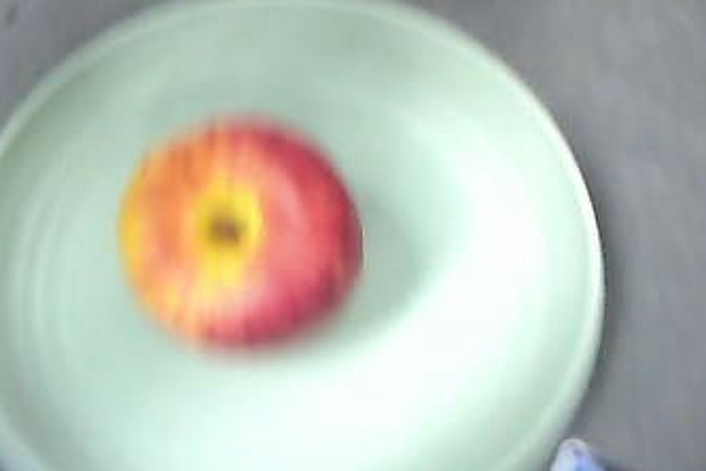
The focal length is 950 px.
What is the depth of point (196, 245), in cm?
27.3
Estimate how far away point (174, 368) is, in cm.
31.2
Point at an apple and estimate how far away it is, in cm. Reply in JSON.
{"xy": [240, 223], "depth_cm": 27.2}
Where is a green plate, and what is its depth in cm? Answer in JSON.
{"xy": [319, 461], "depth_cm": 29.6}
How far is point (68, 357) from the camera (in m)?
0.317
